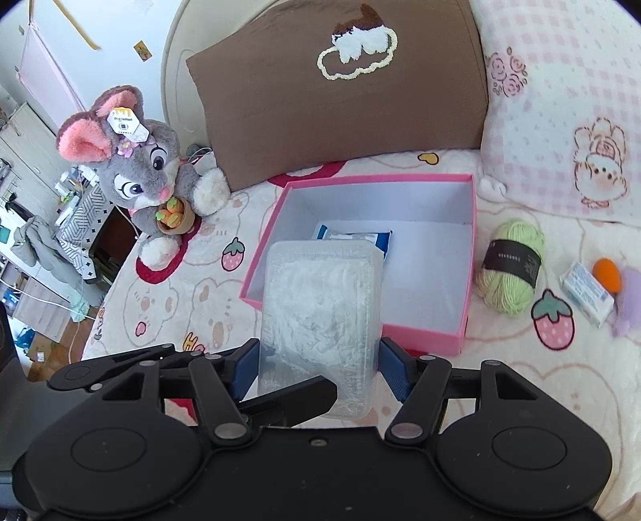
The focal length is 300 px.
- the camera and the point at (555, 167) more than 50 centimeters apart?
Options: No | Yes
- No
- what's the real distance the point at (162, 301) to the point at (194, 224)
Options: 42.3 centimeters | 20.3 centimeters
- 20.3 centimeters
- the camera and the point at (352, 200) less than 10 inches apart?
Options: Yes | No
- No
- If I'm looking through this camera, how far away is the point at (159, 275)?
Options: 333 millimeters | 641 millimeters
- 641 millimeters
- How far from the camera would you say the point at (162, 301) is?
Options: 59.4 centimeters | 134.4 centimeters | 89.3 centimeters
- 59.4 centimeters
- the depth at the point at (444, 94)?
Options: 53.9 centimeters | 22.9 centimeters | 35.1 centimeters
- 35.1 centimeters
